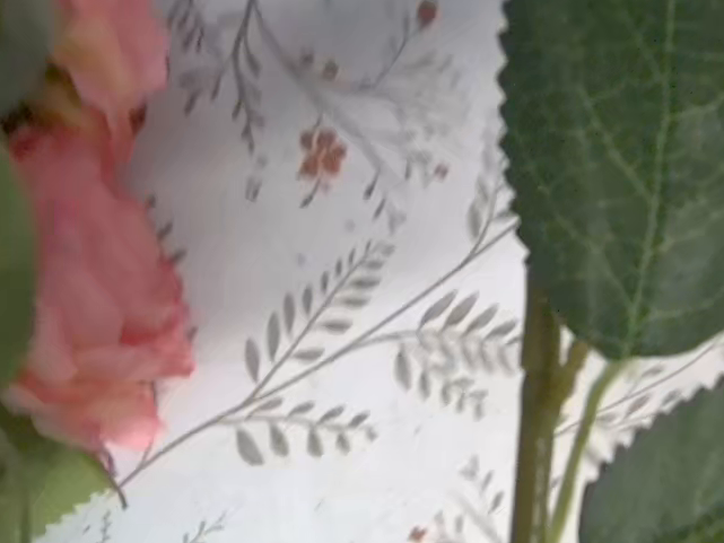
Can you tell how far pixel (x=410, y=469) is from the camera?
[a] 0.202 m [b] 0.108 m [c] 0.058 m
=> a
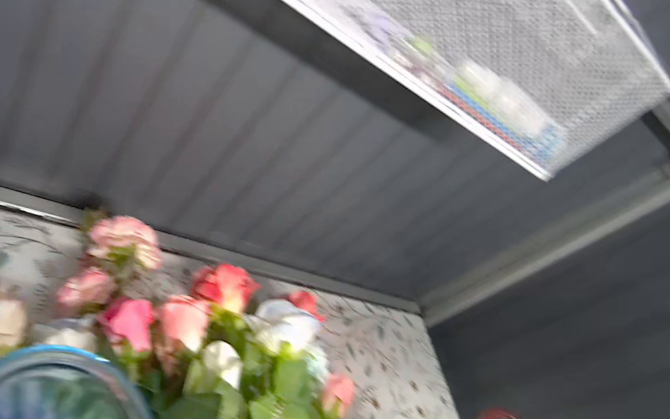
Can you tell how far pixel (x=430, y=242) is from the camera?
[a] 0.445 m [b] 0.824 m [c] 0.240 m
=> b
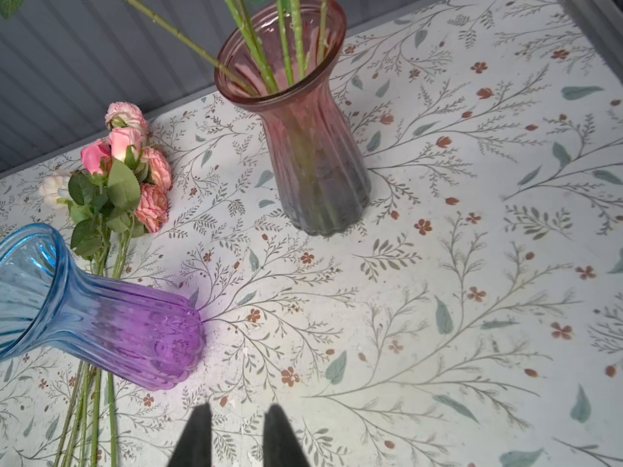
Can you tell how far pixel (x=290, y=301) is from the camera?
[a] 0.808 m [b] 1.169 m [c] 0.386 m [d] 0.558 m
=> c
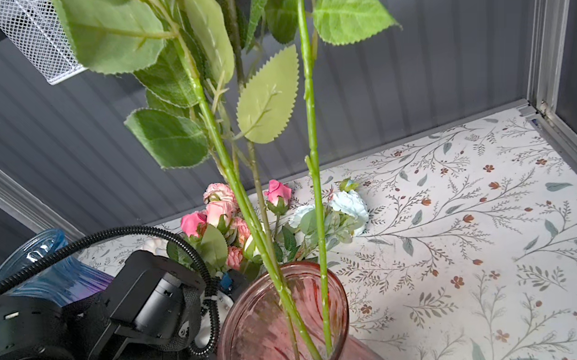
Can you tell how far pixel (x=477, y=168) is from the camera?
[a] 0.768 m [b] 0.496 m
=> b
